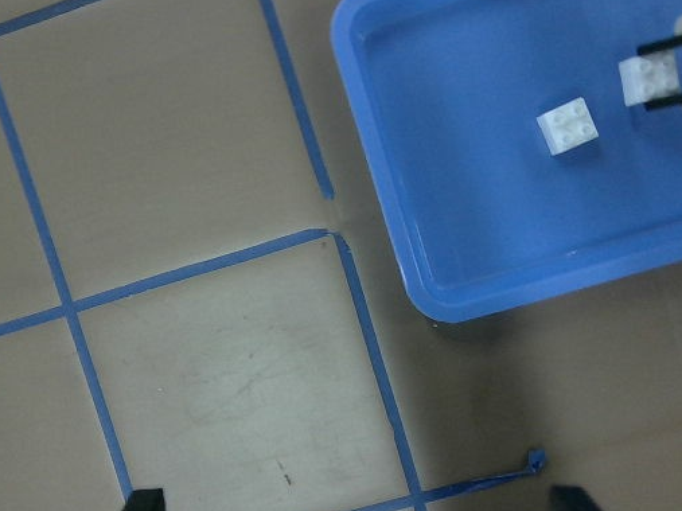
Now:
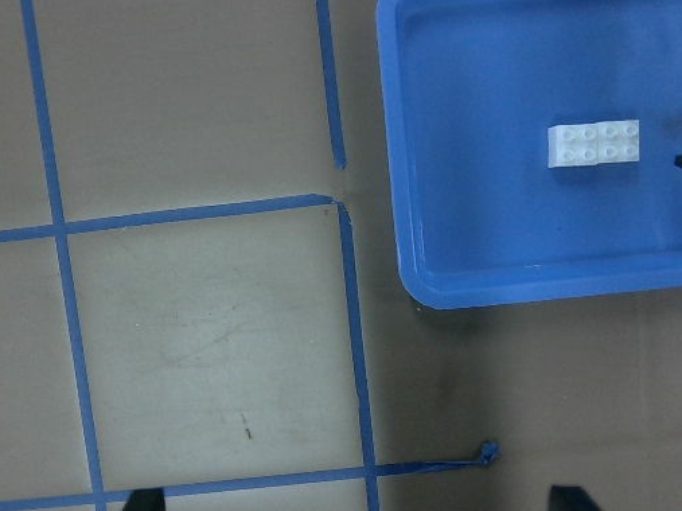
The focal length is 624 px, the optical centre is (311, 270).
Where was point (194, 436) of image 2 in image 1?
[234, 491]
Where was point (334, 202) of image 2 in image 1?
[329, 233]
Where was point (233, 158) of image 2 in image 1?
[222, 208]
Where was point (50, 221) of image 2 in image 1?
[58, 302]
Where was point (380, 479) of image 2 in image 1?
[429, 505]
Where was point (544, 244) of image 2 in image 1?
[551, 236]
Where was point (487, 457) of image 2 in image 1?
[535, 466]
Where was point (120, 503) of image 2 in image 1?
out of view
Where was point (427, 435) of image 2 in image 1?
[468, 452]
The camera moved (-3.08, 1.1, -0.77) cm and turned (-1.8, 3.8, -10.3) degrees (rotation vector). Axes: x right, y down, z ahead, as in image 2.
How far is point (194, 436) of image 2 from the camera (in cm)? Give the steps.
Match in image 1: (234, 491)
Lens distortion: small
With the camera's turn undone = (234, 491) rotated by (1.8, -3.8, 10.3) degrees = (156, 451)
Shift in x = 156 - 194 = -38 px
Pixels from centre = 156 - 311 = -155 px
Depth = (focal length * move right - pixels from centre * move ahead) / shift = (624 * (-3.08) - (-155) * (-0.77)) / (-38) = (-1921.92 - 119.35) / (-38) = -2041.27 / (-38) = 53.7 cm
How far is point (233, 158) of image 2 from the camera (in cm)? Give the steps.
Match in image 1: (222, 208)
Lens distortion: small
With the camera's turn undone = (222, 208) rotated by (1.8, -3.8, 10.3) degrees = (194, 169)
Shift in x = 194 - 233 = -39 px
Pixels from centre = 194 - 311 = -117 px
Depth = (focal length * move right - pixels from centre * move ahead) / shift = (624 * (-3.08) - (-117) * (-0.77)) / (-39) = (-1921.92 - 90.09) / (-39) = -2012.01 / (-39) = 51.6 cm
